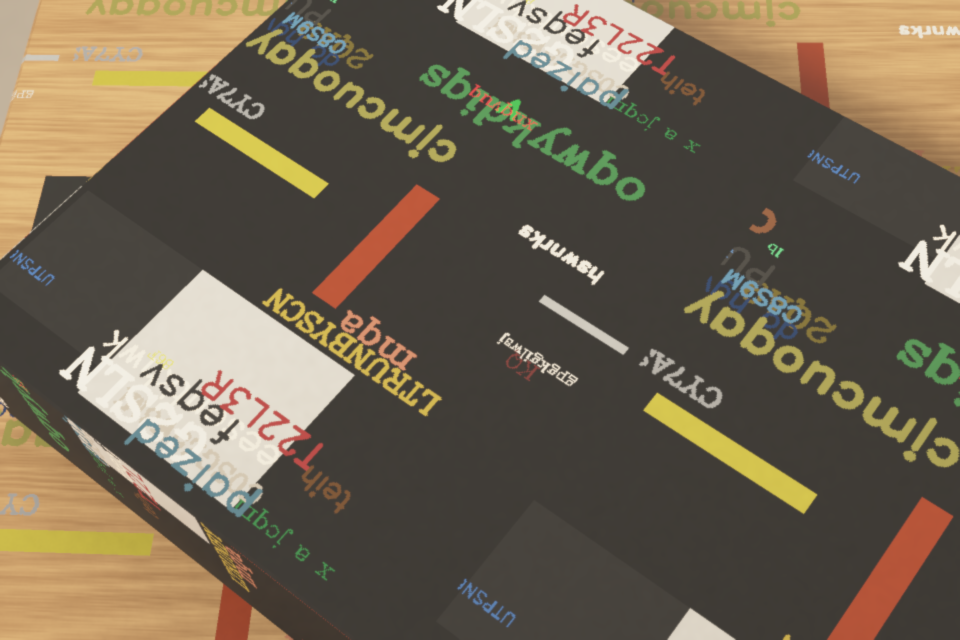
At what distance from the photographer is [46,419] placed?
36.5cm

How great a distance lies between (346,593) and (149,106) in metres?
0.22

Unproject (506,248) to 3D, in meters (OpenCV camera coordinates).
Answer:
(0.007, -0.019, 0.359)

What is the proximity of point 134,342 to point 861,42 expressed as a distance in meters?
0.27

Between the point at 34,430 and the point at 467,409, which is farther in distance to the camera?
the point at 34,430

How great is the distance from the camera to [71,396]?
0.34 m

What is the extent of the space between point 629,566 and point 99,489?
16.3 centimetres

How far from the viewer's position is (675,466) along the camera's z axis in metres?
0.33

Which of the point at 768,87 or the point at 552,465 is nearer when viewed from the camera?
the point at 552,465

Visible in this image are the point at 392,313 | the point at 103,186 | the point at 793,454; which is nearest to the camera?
the point at 793,454

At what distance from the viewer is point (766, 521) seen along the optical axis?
1.041 ft

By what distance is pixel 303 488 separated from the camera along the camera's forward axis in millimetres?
327

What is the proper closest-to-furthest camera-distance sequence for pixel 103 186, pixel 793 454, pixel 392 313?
pixel 793 454, pixel 392 313, pixel 103 186

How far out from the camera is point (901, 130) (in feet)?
1.46

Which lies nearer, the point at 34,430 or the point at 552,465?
the point at 552,465

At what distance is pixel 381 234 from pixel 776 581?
135 millimetres

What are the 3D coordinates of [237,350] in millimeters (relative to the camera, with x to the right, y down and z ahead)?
(-61, 8, 347)

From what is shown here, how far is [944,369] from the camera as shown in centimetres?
33.5

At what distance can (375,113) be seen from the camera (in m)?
0.38

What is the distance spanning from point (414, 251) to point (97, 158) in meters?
0.15

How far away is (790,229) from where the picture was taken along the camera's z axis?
0.36 m

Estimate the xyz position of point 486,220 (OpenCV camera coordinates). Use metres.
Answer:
(0.002, -0.026, 0.364)
